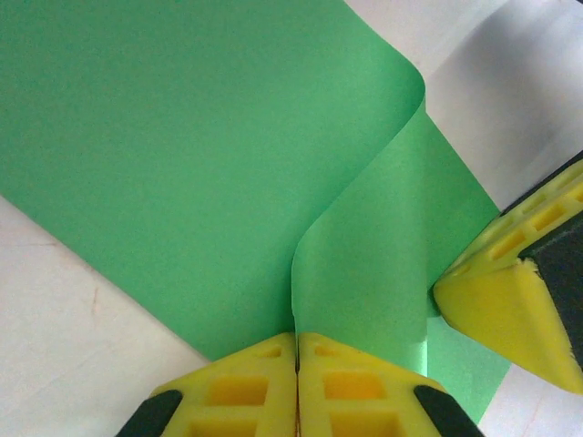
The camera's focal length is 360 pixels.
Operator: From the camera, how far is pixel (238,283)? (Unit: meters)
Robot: Roughly 0.094 meters from the viewpoint.
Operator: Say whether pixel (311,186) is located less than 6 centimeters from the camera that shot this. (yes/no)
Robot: no
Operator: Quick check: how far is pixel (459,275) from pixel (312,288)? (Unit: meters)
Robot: Roughly 0.044 meters.
